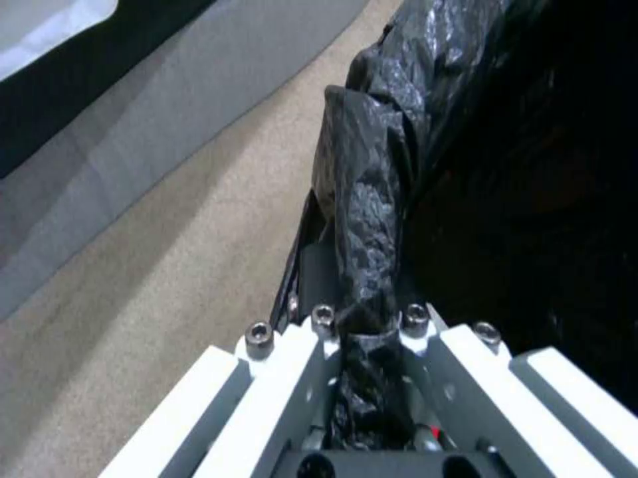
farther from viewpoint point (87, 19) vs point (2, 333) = Point (2, 333).
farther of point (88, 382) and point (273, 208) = Point (273, 208).
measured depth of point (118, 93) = 43 centimeters.
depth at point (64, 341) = 43 centimeters.
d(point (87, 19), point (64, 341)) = 32 centimeters.
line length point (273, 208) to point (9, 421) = 40 centimeters.
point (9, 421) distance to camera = 39 centimeters.
